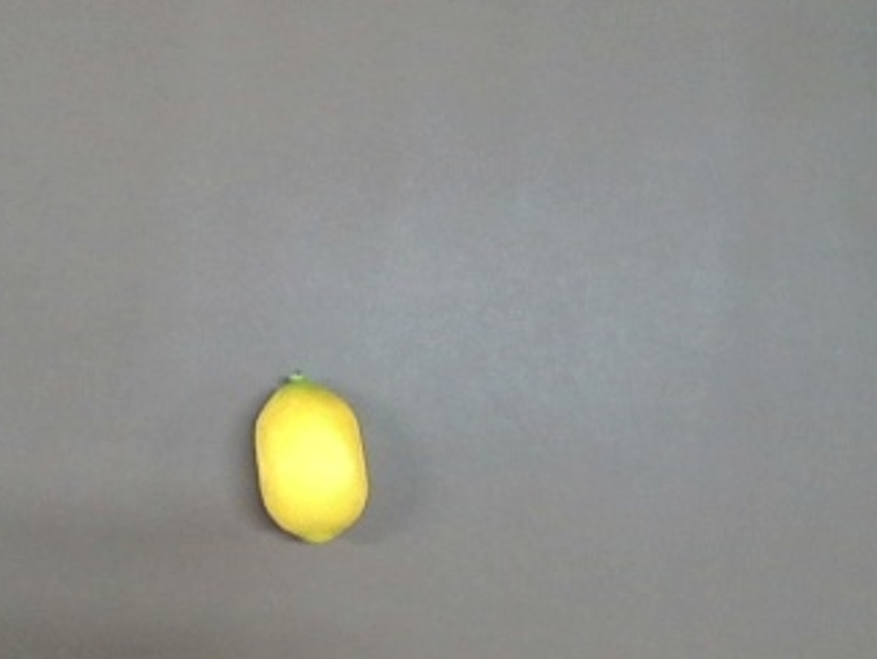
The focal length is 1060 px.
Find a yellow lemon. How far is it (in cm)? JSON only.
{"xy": [314, 483], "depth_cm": 55.0}
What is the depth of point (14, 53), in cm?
60.4
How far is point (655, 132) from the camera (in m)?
0.603
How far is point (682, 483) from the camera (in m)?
0.604
